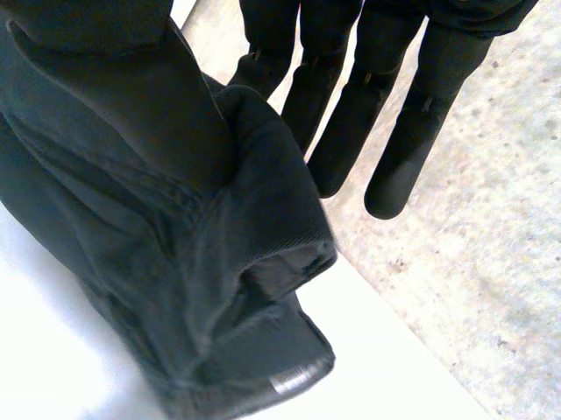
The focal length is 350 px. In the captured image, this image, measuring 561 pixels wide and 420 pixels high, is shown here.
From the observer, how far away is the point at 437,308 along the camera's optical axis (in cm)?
62.1

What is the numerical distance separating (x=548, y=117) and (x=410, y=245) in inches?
11.54

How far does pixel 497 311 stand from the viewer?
57.3 cm

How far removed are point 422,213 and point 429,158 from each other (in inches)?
3.95

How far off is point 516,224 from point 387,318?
0.856 ft

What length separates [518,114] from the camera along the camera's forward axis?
21.54 inches

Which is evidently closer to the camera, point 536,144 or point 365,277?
point 536,144

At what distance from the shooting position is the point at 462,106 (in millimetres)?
588

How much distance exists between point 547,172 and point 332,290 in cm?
38.0

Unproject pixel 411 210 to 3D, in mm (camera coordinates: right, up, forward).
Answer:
(248, -6, 638)

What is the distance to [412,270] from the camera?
2.104 ft

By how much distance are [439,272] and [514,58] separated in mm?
374

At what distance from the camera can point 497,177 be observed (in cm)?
56.5

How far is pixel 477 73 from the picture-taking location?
574mm

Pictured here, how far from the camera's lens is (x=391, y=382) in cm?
47.4

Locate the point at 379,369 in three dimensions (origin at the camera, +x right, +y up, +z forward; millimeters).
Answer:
(142, -227, 478)

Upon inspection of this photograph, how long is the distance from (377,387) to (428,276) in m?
0.255

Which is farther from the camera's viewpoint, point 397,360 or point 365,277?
point 365,277

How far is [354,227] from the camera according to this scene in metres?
0.696

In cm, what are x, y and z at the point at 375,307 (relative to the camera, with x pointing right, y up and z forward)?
(17.1, -17.6, 60.1)
